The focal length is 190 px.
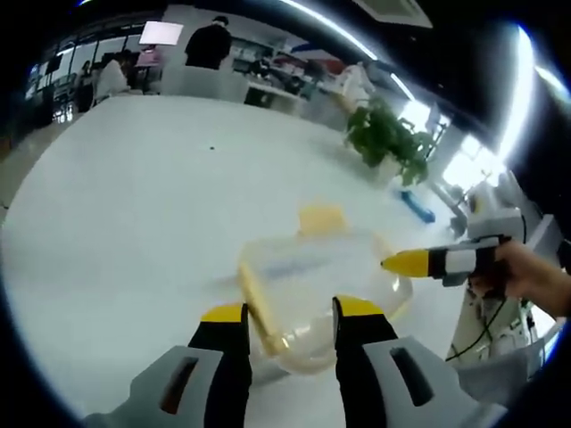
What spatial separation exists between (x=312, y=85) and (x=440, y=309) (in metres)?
4.767

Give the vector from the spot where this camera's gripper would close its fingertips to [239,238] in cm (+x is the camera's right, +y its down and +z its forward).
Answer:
(-6.4, -2.0, 11.5)

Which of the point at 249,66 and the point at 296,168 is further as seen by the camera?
the point at 249,66

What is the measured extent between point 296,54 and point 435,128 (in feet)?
11.808

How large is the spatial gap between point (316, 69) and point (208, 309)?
492.9 cm

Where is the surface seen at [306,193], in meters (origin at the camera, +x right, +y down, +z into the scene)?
(0.032, -0.044, 0.391)

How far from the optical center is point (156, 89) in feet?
6.758

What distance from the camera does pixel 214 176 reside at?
1.048 feet

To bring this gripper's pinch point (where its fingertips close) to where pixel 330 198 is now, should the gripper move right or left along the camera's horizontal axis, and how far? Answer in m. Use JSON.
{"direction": "right", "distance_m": 0.091}

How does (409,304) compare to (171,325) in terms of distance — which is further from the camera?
(409,304)

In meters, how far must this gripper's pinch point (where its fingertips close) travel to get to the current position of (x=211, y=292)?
0.096

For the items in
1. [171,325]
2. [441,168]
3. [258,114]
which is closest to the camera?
[171,325]

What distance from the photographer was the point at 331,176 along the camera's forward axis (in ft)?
1.695

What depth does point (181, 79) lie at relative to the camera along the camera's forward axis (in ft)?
2.012

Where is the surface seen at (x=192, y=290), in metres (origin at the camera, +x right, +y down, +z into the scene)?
(-0.100, 0.076, 0.162)

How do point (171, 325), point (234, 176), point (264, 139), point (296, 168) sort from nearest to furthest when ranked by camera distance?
point (171, 325), point (234, 176), point (296, 168), point (264, 139)

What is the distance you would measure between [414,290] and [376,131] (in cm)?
48.0

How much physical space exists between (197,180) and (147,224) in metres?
0.126

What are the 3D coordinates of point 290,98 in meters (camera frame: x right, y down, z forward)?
(-0.007, -1.895, 2.668)

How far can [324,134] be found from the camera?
98.4cm

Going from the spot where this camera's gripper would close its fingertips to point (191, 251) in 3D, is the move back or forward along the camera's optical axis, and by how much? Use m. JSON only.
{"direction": "forward", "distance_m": 0.071}

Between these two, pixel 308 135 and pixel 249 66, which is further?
pixel 249 66

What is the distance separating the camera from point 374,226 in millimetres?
397

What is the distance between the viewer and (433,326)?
0.224 m

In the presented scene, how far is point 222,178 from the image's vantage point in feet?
1.059

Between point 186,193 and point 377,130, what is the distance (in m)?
0.563

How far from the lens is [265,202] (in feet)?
1.039
